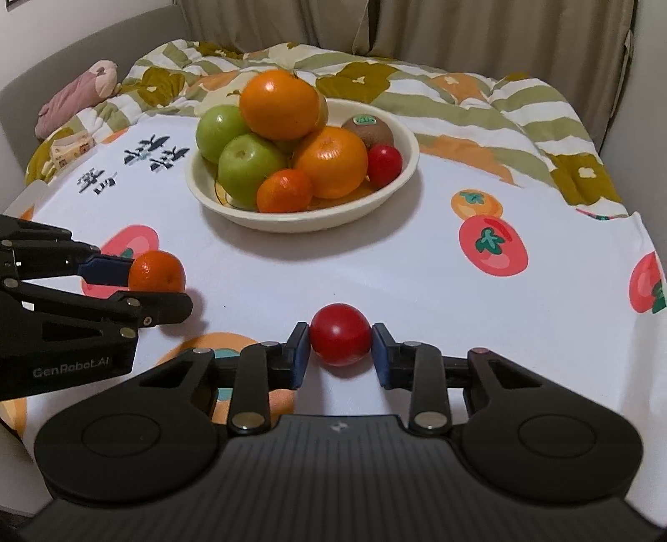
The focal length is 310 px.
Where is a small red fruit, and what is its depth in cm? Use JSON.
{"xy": [384, 163], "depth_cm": 22.2}
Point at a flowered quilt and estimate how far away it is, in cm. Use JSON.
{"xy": [458, 91], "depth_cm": 81.7}
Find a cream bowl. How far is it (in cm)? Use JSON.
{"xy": [406, 175], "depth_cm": 21.2}
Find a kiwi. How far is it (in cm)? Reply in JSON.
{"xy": [369, 129], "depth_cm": 24.1}
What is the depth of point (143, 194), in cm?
26.9
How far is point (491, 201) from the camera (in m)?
0.24
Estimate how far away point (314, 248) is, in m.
0.21
